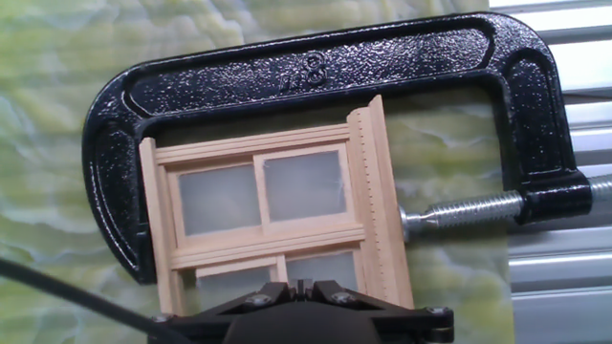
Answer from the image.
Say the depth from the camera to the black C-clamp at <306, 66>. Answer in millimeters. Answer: About 270 mm
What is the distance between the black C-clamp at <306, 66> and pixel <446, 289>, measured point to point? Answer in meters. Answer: About 0.165 m
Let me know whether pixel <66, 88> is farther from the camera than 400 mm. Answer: No
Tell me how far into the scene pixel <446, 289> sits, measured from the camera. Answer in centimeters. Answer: About 27.3 cm
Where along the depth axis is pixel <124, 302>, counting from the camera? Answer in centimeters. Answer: About 27.9 cm
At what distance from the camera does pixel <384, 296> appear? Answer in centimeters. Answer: About 25.5 cm
